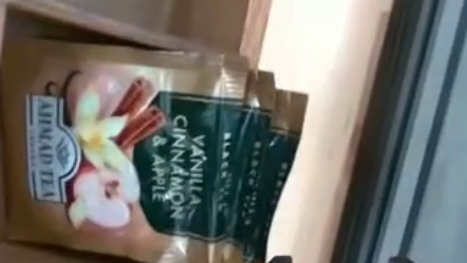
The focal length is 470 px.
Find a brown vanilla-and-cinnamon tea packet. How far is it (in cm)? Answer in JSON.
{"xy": [124, 115], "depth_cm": 12.6}
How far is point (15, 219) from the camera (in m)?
0.148
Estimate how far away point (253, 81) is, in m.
0.132
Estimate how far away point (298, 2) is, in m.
0.212
